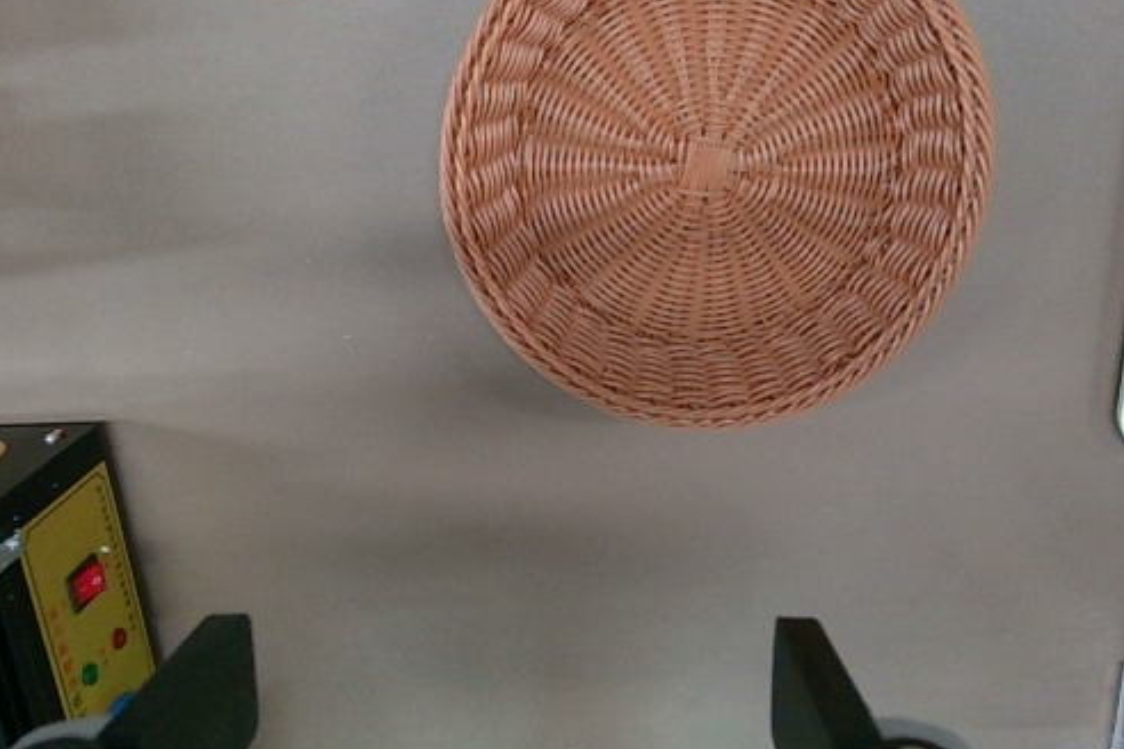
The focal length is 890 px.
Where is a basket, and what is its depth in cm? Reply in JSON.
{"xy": [720, 117], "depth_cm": 49.6}
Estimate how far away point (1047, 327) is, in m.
0.552
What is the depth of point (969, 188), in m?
0.468
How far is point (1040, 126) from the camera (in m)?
0.513
